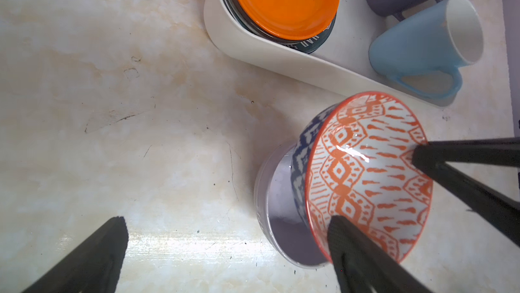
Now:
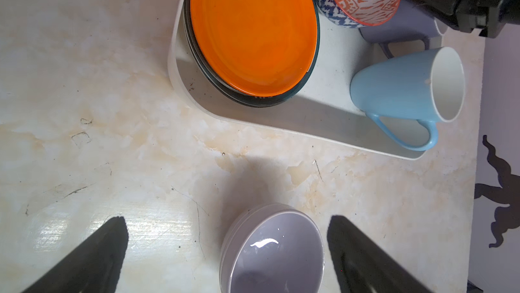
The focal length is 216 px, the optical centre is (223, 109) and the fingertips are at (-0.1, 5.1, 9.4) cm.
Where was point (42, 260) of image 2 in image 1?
[95, 176]
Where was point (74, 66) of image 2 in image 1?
[128, 13]
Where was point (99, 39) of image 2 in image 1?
out of view
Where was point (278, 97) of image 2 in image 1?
[303, 44]
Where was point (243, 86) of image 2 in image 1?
[271, 28]
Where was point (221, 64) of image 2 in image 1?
[252, 9]
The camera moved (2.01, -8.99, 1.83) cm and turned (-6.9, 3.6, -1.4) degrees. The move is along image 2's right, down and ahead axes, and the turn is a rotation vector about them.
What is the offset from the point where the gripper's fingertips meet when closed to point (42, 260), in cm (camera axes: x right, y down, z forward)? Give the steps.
In image 1: (95, 176)
Lens distortion: small
With the camera's turn undone = (95, 176) rotated by (6.9, -3.6, 1.4) degrees = (79, 147)
Parallax in y = 147 - 260 = -113 px
Pixels from centre = 147 - 109 = 38 px
Depth = (focal length × move down - pixels from centre × move ahead) / parallax = (216 × (-8.99) - 38 × 1.83) / (-113) = (-1941.84 - 69.54) / (-113) = -2011.38 / (-113) = 17.8 cm
Right of the camera ≈ -15.0 cm
Down from the camera ≈ 11.6 cm
Offset = (right, down, depth) - fingertips = (-15.0, 11.6, 17.8) - (-0.1, 5.1, 9.4) = (-14.9, 6.5, 8.4) cm
Between the fingers? no
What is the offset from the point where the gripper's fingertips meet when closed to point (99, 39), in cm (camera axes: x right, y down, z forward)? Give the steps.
In image 1: out of view, so can't triangulate
Depth ≈ 20.2 cm
Right of the camera ≈ -11.7 cm
Down from the camera ≈ -6.1 cm
Offset = (right, down, depth) - fingertips = (-11.7, -6.1, 20.2) - (-0.1, 5.1, 9.4) = (-11.6, -11.2, 10.8) cm
Between the fingers? no
